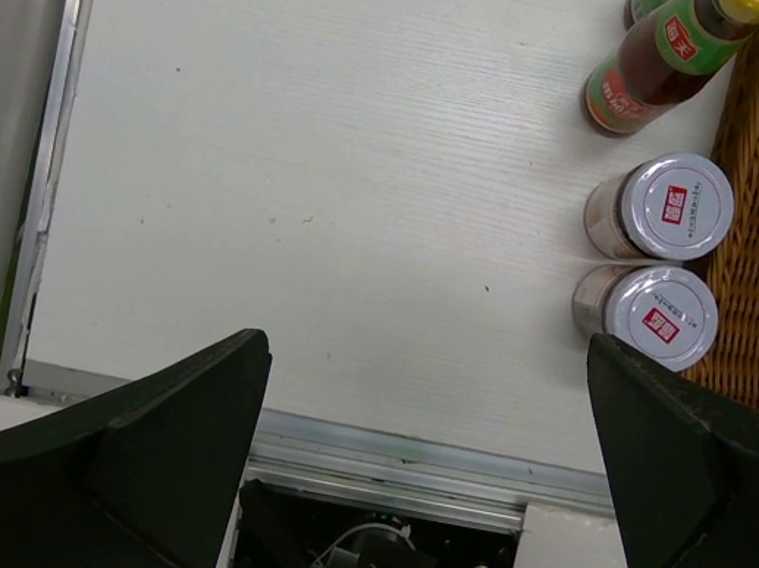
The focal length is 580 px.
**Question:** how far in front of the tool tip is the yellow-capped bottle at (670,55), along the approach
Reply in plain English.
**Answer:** Approx. 18.3 cm.

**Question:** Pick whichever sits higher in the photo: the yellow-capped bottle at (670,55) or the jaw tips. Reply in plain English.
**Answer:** The yellow-capped bottle at (670,55) is higher in the photo.

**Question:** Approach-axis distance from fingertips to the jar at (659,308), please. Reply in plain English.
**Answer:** That'd be 11.2 cm.

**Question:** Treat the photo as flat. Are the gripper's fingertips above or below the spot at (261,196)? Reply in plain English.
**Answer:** In the photo, the gripper's fingertips are below the spot at (261,196).

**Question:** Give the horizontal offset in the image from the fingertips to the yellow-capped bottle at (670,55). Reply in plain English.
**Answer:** That's 11.4 cm to the right.

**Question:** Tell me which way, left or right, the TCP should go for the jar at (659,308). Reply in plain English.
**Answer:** Right for the jar at (659,308).

